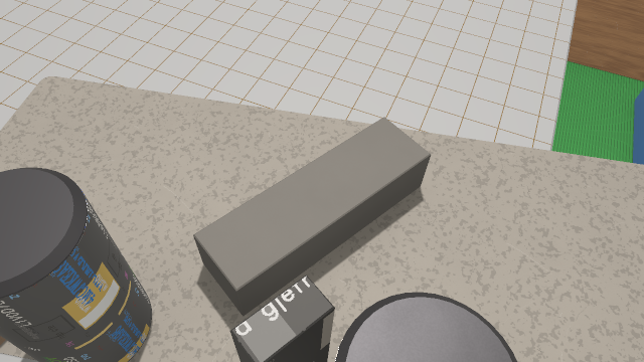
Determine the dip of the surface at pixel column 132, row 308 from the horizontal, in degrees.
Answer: roughly 90°
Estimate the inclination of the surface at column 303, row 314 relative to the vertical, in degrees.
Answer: roughly 90°
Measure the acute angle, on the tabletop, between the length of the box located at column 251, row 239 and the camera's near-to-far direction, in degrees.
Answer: roughly 48°
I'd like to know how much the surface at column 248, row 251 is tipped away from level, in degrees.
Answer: roughly 0°
